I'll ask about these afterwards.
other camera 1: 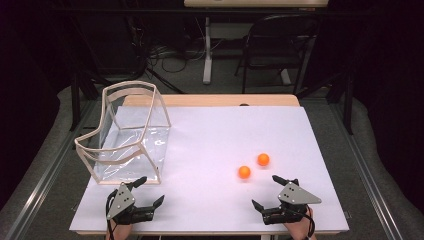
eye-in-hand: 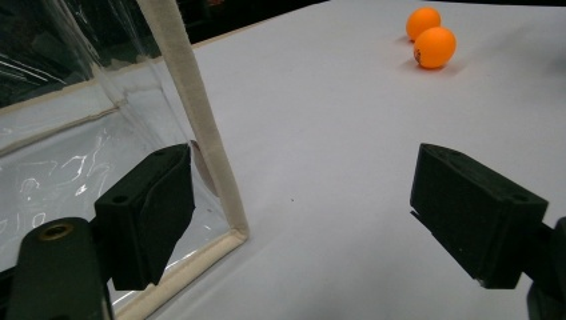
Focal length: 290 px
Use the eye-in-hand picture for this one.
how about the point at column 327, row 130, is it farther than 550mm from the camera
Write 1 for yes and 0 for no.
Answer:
0
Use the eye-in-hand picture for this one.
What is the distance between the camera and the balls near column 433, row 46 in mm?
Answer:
293mm.
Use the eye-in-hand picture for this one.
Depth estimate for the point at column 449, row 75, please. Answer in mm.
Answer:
303mm.
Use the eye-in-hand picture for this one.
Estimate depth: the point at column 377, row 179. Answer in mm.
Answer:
195mm.
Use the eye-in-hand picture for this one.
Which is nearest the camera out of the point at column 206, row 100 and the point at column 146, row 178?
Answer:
The point at column 146, row 178.
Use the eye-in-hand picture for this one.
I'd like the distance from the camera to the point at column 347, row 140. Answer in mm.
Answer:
231mm.
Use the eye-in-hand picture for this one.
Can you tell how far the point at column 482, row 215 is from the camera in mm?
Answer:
71mm.
